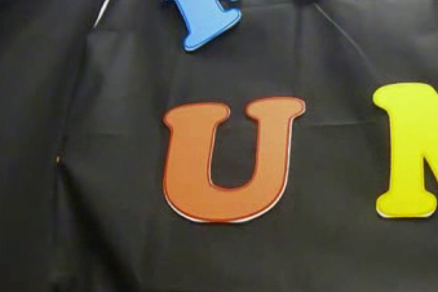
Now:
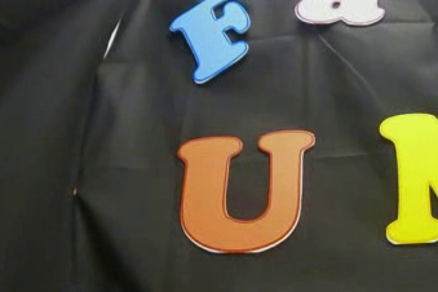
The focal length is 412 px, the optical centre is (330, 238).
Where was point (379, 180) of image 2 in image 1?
[370, 149]
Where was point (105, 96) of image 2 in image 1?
[93, 63]
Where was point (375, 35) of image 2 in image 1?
[372, 4]
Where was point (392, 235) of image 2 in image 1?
[382, 208]
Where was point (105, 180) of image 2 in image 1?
[89, 148]
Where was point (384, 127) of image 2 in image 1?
[378, 96]
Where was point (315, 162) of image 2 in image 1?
[305, 130]
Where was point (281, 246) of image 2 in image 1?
[265, 216]
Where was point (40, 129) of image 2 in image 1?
[25, 97]
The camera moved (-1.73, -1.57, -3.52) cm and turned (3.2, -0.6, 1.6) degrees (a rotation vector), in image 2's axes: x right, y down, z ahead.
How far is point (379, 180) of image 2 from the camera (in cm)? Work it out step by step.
Same point in image 1: (370, 149)
Lens distortion: too large to triangulate
Depth by eye ≈ 79.9 cm
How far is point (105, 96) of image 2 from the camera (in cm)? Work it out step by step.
Same point in image 1: (93, 63)
Lens distortion: too large to triangulate
Depth by eye ≈ 85.4 cm
